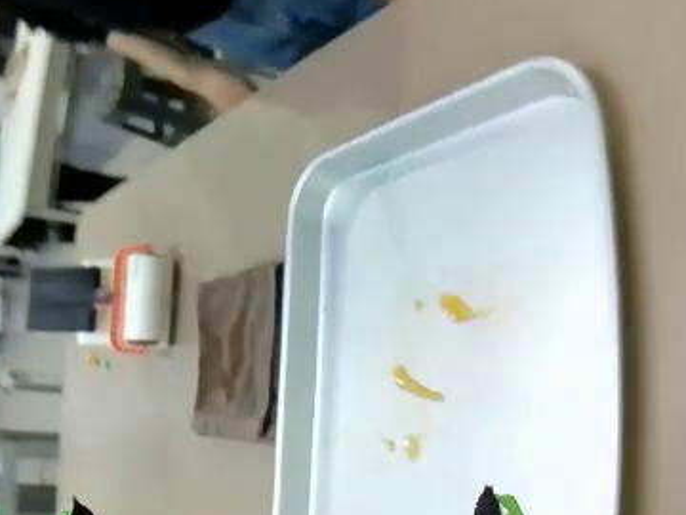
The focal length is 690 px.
- closer: point (662, 35) or point (464, 273): Point (662, 35).
- more distant of point (648, 102) / point (349, 243): Point (349, 243).
- lens-to-point (290, 500) distance: 52 cm.
- depth at point (464, 229): 48 cm.
- camera depth of point (524, 42): 47 cm.
